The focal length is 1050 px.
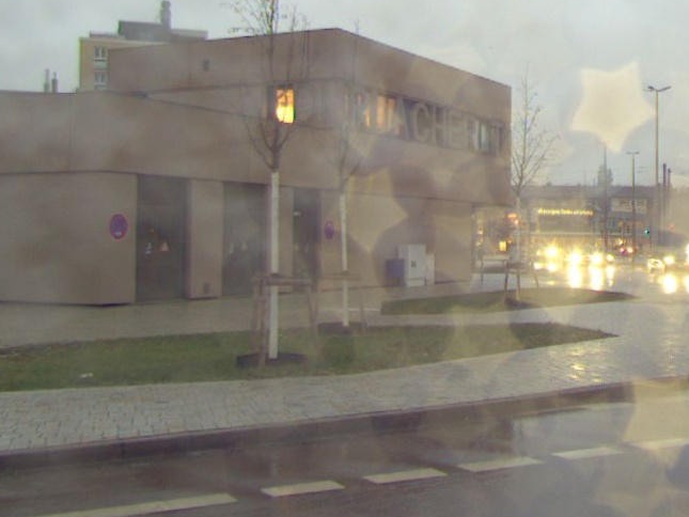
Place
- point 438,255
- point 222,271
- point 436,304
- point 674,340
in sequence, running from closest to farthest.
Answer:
point 674,340 → point 436,304 → point 222,271 → point 438,255

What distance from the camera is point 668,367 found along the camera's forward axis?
35.5ft

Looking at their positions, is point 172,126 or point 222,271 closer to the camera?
point 172,126

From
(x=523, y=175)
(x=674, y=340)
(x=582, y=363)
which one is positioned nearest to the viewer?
(x=582, y=363)

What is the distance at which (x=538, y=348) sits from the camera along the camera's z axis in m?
13.3

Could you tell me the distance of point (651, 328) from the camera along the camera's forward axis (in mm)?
16371

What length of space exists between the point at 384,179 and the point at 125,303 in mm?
11872

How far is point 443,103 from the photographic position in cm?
3746

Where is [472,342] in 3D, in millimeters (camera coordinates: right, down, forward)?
(1812, 1134, 14762)

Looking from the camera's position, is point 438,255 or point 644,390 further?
point 438,255

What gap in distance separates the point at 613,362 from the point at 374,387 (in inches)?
119

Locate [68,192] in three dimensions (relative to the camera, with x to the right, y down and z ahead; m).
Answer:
(-5.96, -1.42, 24.26)

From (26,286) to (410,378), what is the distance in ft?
54.2

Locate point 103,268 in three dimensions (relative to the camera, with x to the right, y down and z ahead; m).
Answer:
(-5.17, 0.19, 24.03)

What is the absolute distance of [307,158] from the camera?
30.4 meters

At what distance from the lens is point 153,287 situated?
2583cm

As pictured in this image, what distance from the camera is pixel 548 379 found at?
10.1 metres

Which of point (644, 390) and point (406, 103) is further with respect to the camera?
point (406, 103)

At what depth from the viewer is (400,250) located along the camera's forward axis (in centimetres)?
3417

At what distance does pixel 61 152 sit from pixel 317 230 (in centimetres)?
875

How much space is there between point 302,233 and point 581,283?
27.7 ft

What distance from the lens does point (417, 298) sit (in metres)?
25.6

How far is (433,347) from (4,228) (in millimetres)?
14121
